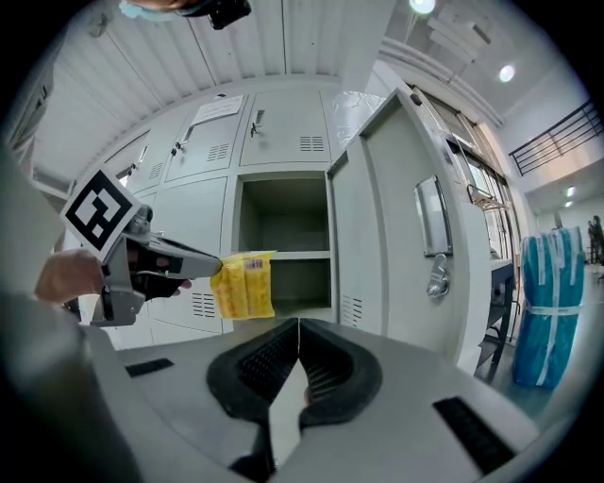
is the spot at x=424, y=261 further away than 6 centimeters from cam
yes

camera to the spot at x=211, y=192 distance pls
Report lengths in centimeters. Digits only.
34.3

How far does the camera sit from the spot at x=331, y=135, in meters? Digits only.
0.377

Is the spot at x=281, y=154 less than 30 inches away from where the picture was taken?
yes

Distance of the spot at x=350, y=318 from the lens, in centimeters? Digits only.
26.9

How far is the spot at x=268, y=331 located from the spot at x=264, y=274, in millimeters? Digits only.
132

